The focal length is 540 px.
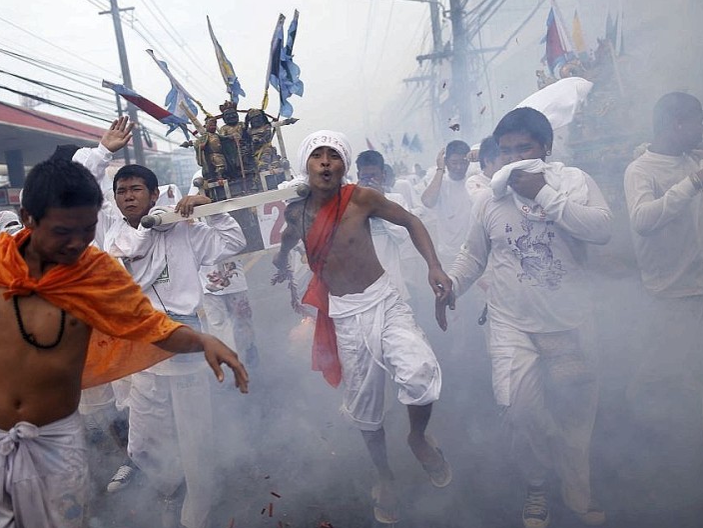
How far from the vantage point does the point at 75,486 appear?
87.6 inches

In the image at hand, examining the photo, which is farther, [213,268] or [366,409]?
[213,268]

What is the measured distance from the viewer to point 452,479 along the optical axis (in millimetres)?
3459

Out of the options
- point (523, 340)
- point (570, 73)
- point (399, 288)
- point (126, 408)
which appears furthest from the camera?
point (570, 73)

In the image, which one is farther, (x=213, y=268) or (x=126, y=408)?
(x=213, y=268)

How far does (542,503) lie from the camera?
9.82 ft

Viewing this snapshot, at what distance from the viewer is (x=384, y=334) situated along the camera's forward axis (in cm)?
331

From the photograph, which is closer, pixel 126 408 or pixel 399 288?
pixel 126 408

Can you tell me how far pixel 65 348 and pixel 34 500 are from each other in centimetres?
59

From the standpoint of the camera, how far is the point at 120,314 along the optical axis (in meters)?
2.23

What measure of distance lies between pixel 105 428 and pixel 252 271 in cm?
972

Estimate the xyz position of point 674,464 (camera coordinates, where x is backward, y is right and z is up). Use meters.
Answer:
(-3.35, 1.93, -1.19)

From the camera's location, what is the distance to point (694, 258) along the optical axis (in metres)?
3.55

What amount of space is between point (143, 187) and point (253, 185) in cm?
112

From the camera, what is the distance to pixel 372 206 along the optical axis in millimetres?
3446

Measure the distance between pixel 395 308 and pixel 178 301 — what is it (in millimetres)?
1407

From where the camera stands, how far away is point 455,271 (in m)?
3.63

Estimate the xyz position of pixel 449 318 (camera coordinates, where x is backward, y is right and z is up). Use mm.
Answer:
(-6079, 1085, -599)

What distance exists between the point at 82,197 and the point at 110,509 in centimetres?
248

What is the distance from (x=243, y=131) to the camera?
15.3 feet

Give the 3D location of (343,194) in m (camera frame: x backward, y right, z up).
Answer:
(-3.42, -0.05, 0.44)

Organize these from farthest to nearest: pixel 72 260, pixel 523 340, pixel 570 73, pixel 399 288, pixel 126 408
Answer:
pixel 570 73 > pixel 399 288 > pixel 126 408 > pixel 523 340 > pixel 72 260

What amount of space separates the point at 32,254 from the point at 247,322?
361 centimetres
